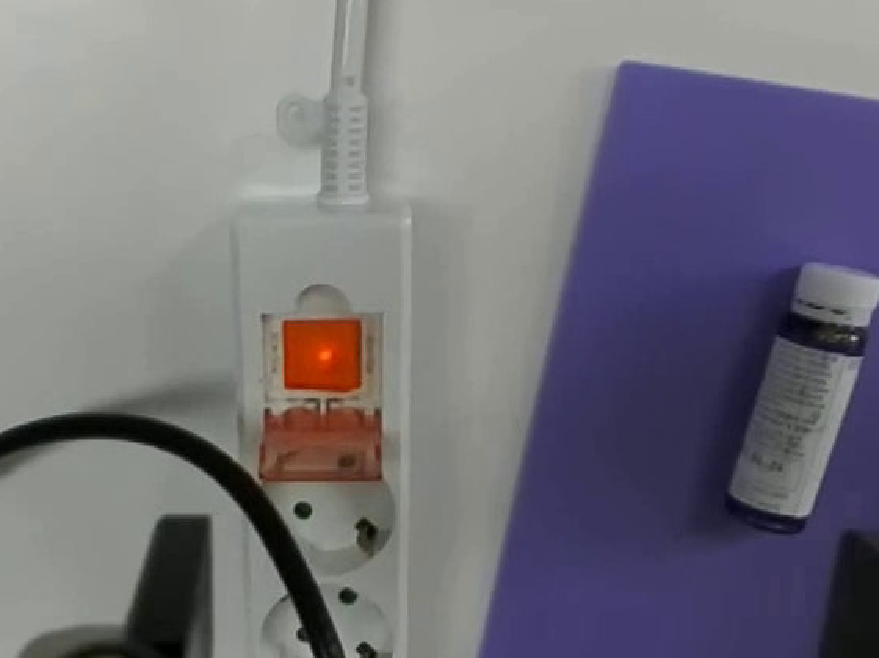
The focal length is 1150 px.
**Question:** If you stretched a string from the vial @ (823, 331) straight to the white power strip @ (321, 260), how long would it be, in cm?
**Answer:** 14.4

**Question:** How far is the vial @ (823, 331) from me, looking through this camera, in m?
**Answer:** 0.325

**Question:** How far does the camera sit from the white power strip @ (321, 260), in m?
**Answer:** 0.306

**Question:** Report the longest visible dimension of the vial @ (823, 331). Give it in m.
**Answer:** 0.079

